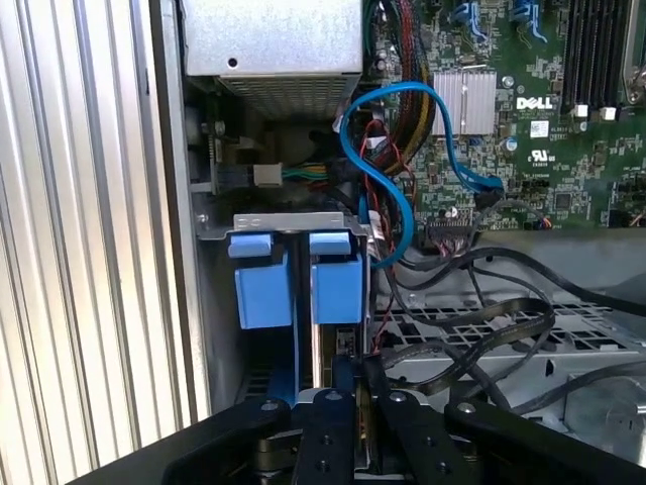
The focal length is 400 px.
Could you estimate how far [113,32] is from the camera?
0.289m

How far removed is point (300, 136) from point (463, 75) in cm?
12.2

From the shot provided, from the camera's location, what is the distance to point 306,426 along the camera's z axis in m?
0.093

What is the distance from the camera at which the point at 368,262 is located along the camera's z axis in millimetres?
167

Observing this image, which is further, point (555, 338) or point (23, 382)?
point (23, 382)

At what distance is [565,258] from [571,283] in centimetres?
2.7

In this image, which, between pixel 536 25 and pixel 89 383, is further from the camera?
pixel 89 383

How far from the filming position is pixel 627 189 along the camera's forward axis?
11.82 inches

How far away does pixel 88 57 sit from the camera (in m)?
0.291

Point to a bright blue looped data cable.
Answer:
(399, 196)

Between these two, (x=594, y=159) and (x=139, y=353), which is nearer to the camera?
(x=594, y=159)

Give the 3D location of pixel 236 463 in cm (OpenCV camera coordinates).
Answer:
(-2.1, 5.2, 9.6)

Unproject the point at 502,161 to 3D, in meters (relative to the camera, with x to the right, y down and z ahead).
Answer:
(0.134, -0.064, 0.296)

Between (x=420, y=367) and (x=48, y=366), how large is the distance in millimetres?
302

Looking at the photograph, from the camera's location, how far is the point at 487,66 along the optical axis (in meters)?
0.282

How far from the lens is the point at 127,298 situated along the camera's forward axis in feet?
1.060

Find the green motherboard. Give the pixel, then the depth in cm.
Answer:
[545, 111], 29.0 cm

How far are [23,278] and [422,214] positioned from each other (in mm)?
319

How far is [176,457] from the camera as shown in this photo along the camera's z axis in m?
0.083
